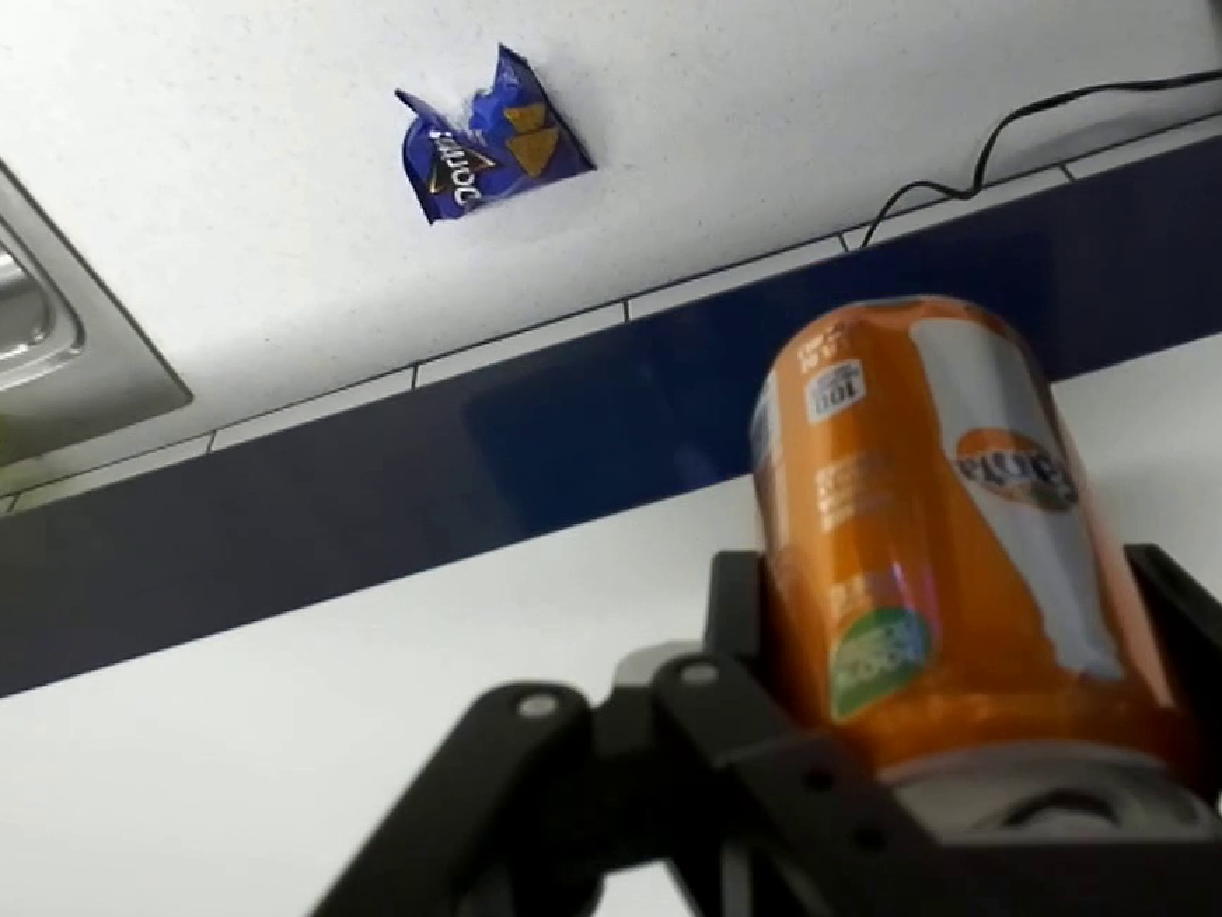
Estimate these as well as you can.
Could a parallel gripper set to 3 cm close around the can? Yes or no?
No.
For this image, determine the depth of the pale shelf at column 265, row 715. (Unit: centimeters) Reply in plain English.
24.4 cm or so.
What's the distance to the can from the camera position in centimeters? Reply in plain English.
Estimated at 14.1 cm.
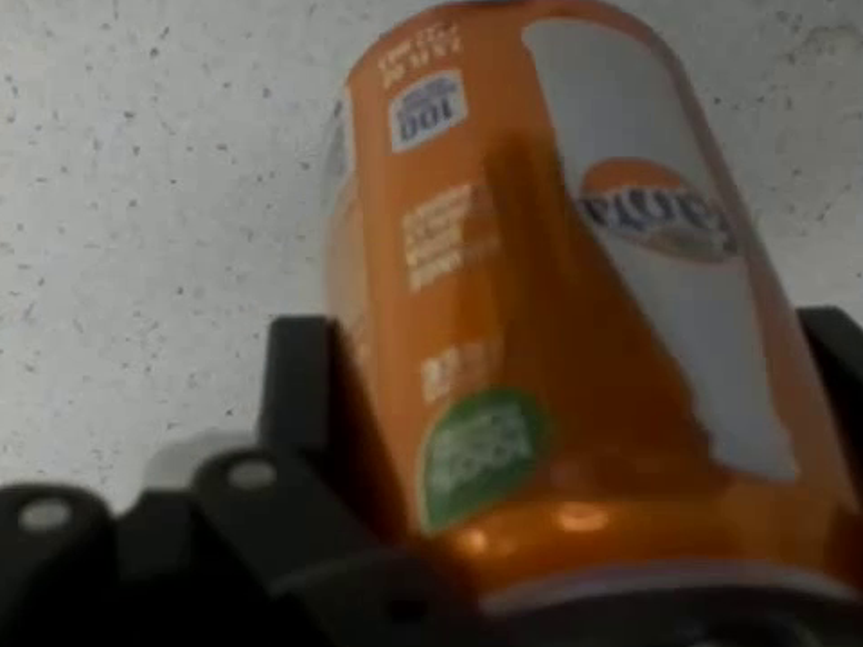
For this image, determine the depth of the can. (Unit: centimeters) Reply in plain English.
13.5 cm or so.
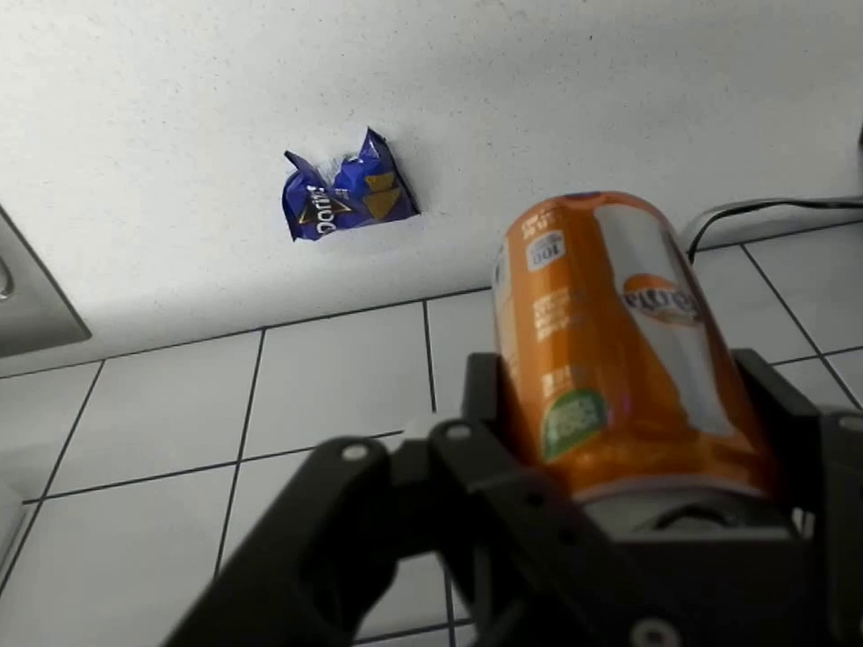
For this image, determine the depth of the can. (Unit: centimeters) Reply in plain English.
13.5 cm or so.
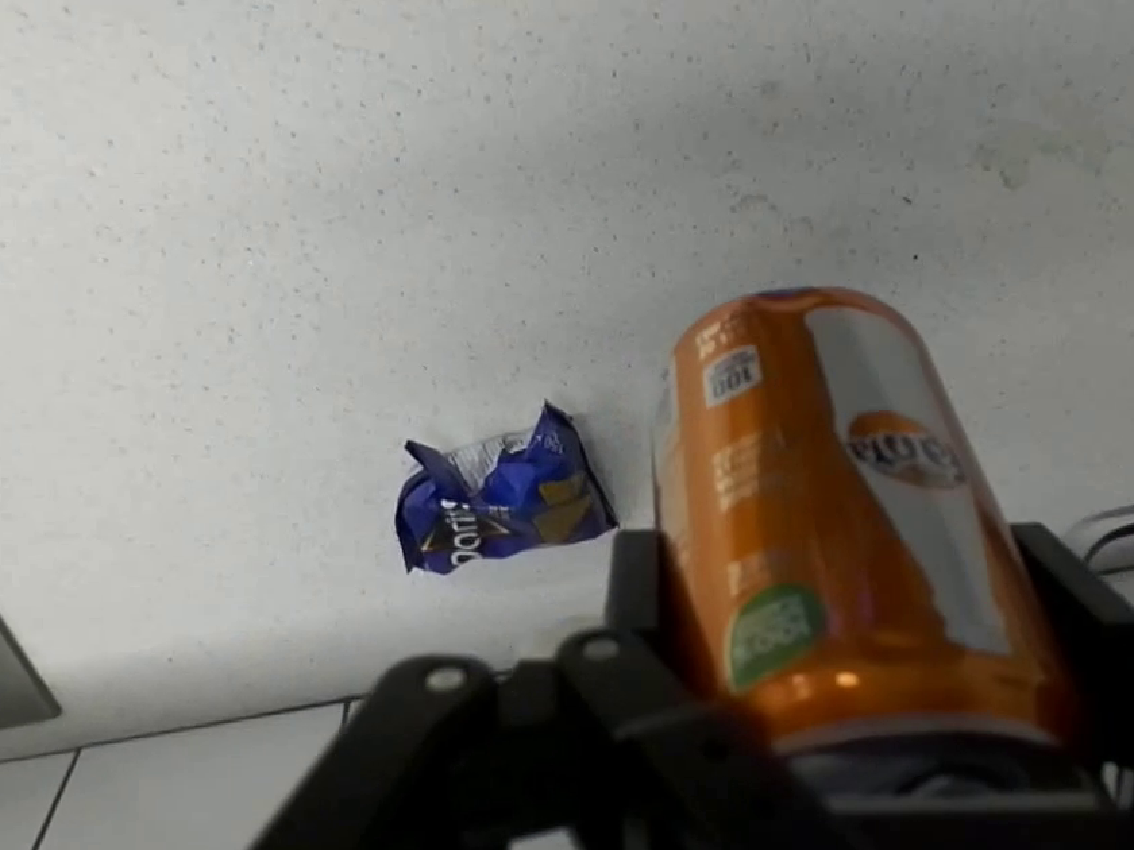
For this image, determine the depth of the can. (Unit: centimeters) Reply in plain English.
14.4 cm or so.
